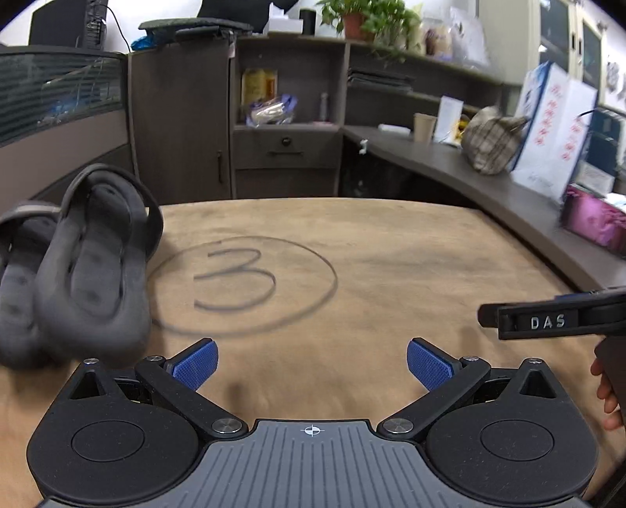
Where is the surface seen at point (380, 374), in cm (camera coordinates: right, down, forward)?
(4.1, 6.5, 17.0)

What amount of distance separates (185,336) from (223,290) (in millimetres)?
57

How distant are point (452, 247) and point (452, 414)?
0.299m

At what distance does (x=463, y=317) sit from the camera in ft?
0.714

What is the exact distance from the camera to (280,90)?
1.106 meters

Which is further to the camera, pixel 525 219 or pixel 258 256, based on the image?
pixel 525 219

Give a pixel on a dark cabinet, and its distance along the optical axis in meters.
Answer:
(286, 129), 0.968 meters

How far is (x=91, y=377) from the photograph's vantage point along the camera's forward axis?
7.2cm

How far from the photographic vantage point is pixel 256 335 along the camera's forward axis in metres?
0.192

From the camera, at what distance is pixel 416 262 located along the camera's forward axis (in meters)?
0.286

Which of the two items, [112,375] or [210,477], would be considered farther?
[112,375]

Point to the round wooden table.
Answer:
[391,250]

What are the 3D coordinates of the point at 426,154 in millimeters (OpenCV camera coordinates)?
(290, -299, 672)

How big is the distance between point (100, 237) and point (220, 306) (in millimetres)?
128

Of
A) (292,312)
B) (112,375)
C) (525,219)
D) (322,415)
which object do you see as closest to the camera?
(112,375)

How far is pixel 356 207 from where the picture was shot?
0.395 m

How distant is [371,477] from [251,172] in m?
1.114

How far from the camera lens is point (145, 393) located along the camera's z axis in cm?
8.0

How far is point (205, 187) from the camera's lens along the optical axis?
3.410ft
